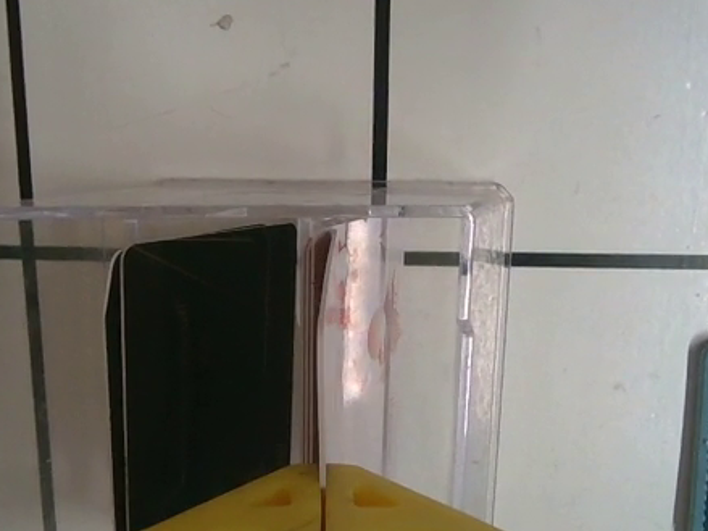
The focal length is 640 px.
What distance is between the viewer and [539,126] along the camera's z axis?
0.170 m

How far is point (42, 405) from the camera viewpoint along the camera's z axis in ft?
0.611

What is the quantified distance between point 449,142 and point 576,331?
63 mm

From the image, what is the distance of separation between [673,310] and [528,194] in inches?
2.01

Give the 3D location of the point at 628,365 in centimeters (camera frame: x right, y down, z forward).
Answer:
(7.5, 2.8, 18.1)

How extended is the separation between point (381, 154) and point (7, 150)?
0.345 ft

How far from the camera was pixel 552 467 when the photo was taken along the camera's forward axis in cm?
18.6

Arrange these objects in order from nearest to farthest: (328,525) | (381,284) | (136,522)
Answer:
1. (328,525)
2. (136,522)
3. (381,284)

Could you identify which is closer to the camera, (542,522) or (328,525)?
(328,525)

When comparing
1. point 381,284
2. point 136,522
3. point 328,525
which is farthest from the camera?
point 381,284

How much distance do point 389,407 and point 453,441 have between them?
0.021m

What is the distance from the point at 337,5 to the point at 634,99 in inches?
3.16

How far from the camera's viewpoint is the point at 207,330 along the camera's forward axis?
0.128 metres

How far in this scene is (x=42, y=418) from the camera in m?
0.187

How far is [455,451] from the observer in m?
0.185

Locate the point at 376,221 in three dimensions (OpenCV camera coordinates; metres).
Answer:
(0.006, -0.011, 0.166)

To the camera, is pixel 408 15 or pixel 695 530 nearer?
pixel 408 15

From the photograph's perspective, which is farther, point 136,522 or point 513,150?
point 513,150

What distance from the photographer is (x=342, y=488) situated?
8.2cm

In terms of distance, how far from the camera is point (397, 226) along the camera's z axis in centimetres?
17.3

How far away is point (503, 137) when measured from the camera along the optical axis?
0.560ft

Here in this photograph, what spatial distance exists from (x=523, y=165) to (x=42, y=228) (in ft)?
0.442

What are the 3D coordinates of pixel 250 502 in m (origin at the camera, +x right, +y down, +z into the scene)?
(-0.013, 0.029, 0.077)
